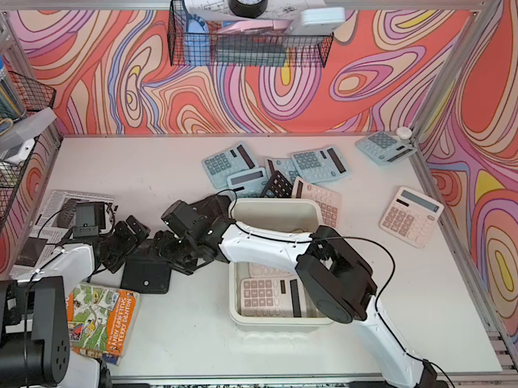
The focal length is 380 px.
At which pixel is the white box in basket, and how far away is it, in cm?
(326, 19), 72.3 cm
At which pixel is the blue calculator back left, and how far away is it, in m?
(220, 166), 1.131 m
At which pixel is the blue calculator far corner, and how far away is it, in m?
(381, 147), 1.170 m
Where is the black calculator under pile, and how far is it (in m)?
(280, 185), 1.024 m
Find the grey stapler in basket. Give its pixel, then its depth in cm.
(17, 144), 73.4 cm
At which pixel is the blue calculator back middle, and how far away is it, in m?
(314, 165), 1.114 m
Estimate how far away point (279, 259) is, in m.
0.599
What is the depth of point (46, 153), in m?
1.215
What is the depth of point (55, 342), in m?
0.451
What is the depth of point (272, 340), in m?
0.835
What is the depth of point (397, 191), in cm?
104.9
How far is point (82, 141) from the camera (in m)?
1.264
